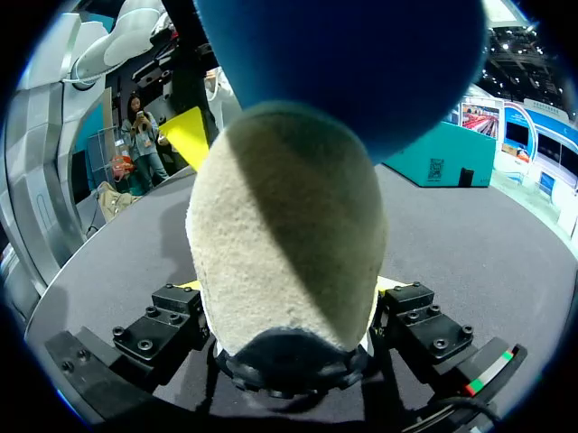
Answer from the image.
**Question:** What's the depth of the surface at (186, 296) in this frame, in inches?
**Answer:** The depth is 2.6 inches.

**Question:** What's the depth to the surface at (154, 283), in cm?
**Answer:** Depth: 13.6 centimetres.

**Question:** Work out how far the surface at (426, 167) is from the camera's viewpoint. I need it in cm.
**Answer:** The depth is 30.3 centimetres.

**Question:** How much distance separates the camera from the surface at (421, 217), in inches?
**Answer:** Looks like 8.7 inches.

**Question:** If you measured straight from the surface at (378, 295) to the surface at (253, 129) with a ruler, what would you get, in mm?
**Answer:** Looks like 87 millimetres.

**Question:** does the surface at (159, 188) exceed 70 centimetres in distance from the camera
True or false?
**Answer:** False

